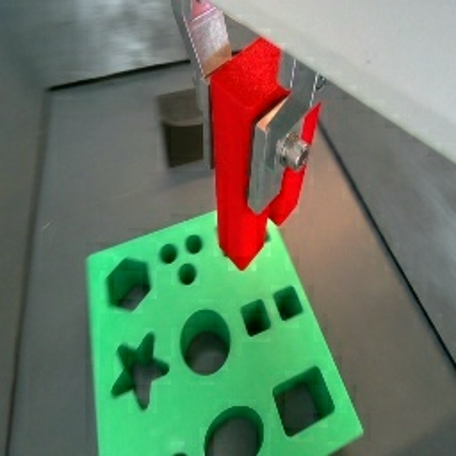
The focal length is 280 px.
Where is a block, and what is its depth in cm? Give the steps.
Location: (152, 298)
Edge pixels: (91, 343), (318, 331)
Apparent size = √((318 - 91)² + (343 - 331)²) = 227 px
Actual size ≈ 23.8 cm
Depth = focal length × actual size / apparent size = 280 × 23.8 / 227 = 29.4 cm
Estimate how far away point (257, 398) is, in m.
0.27
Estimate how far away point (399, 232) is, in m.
0.39
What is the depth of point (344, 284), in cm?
37.5
